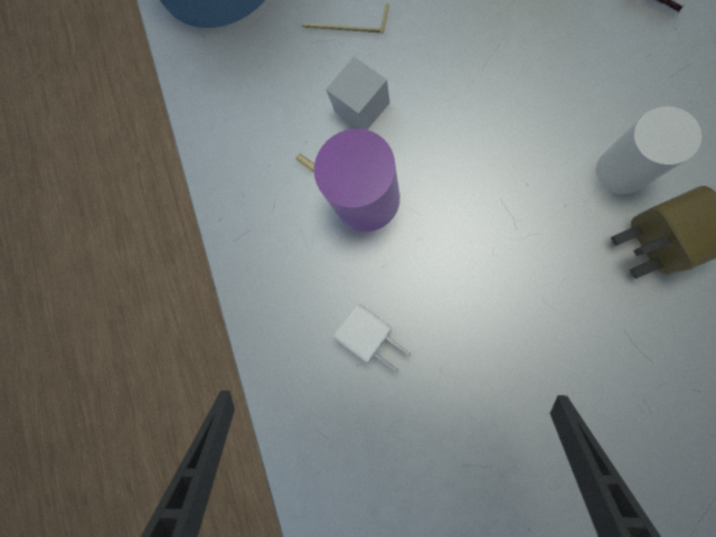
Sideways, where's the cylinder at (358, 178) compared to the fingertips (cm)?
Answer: left by 1.3
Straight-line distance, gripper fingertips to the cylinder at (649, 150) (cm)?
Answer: 19.4
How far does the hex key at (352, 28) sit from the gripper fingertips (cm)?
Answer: 27.6
